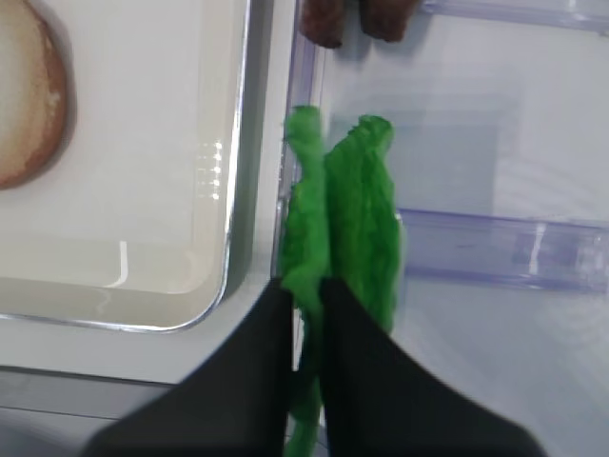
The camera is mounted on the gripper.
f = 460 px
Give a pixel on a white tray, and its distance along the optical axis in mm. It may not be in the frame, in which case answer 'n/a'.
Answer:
(221,275), 217 mm
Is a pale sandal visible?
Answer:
no
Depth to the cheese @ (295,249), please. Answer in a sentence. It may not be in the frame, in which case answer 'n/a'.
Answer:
n/a
